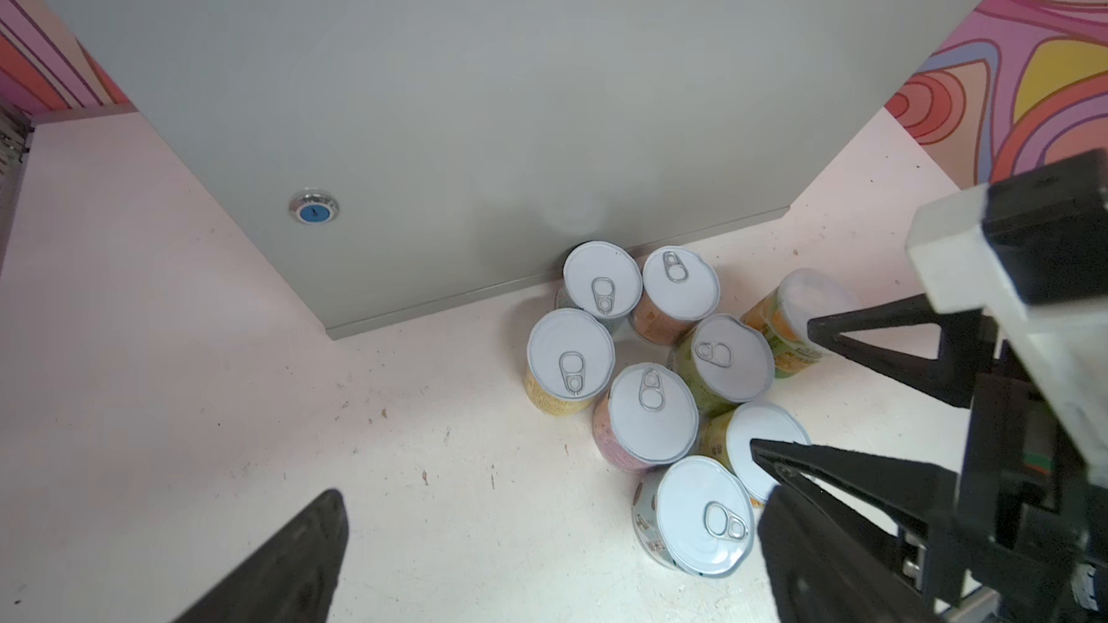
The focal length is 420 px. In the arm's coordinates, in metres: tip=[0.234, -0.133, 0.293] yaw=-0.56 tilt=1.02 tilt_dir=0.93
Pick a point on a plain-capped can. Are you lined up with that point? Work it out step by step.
Plain-capped can: at (568, 353)
Going straight down, the gripper lands at: (498, 541)
Gap right in the picture: about 0.049 m
Gap up in the picture: about 0.127 m
Picture right, in the arm's axes = (cos(yaw), sin(yaw)) = (cos(-0.56), sin(-0.56)) = (0.847, -0.531)
Picture up, in the arm's axes = (-sin(yaw), cos(yaw)) = (0.531, 0.847)
Move = gap right * picture right + gap up * picture up = 0.049 * (0.847, -0.531) + 0.127 * (0.531, 0.847) = (0.109, 0.082) m
Target = tip + move = (0.234, -0.133) + (0.109, 0.082) = (0.343, -0.051) m
Length of the move = sqrt(0.109^2 + 0.082^2) = 0.136 m
Lined up (within 0.02 m)? 0.136 >= 0.02, so no
